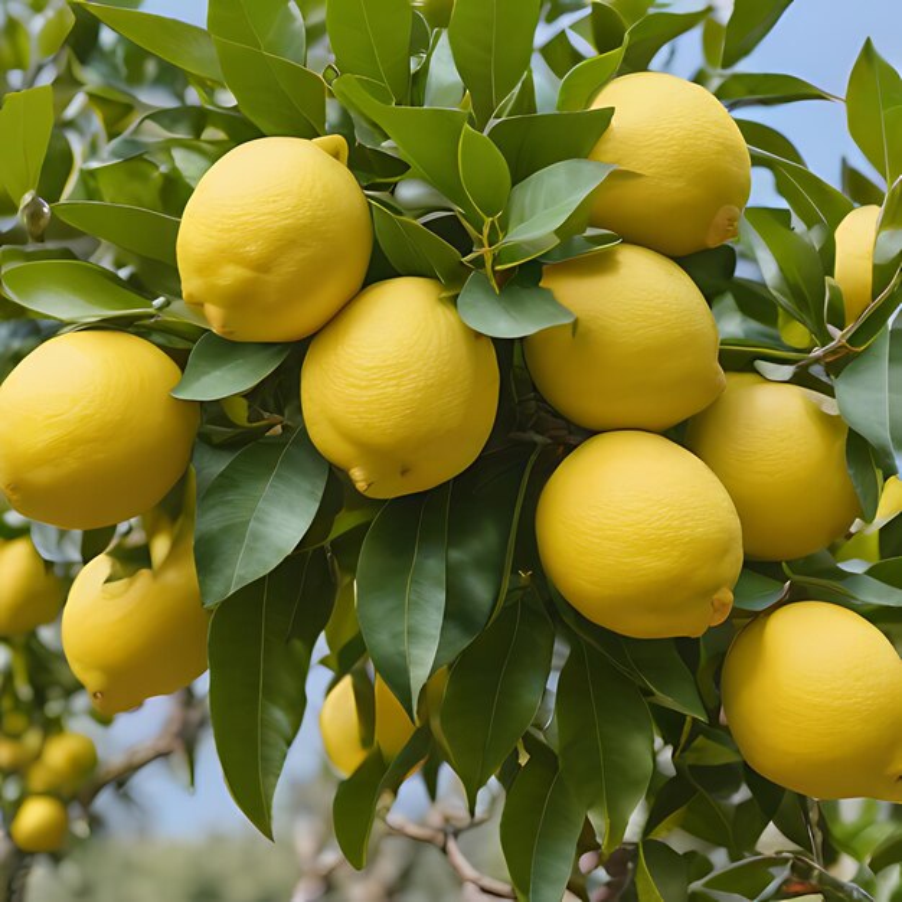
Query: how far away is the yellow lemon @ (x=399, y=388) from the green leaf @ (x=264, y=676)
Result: 14.0 centimeters
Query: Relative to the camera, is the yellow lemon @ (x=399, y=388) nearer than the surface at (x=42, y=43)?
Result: Yes
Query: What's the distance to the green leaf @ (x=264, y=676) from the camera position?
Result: 64.5 centimeters
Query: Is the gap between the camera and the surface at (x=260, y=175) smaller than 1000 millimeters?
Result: Yes
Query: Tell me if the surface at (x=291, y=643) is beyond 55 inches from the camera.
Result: No
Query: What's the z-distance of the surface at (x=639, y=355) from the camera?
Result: 59.5 centimeters
